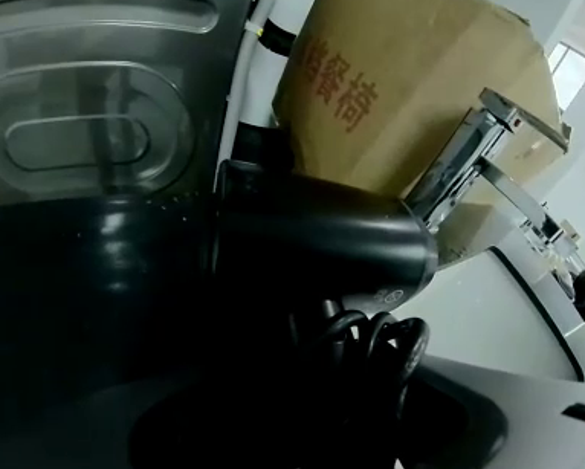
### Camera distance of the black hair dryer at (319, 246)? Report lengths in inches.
From the viewpoint of this photo, the black hair dryer at (319, 246) is 4.1 in away.

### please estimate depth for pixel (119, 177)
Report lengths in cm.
Pixel (119, 177) has a depth from the camera of 37.0 cm.

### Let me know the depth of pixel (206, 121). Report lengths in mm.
Measured from the camera, pixel (206, 121) is 367 mm away.

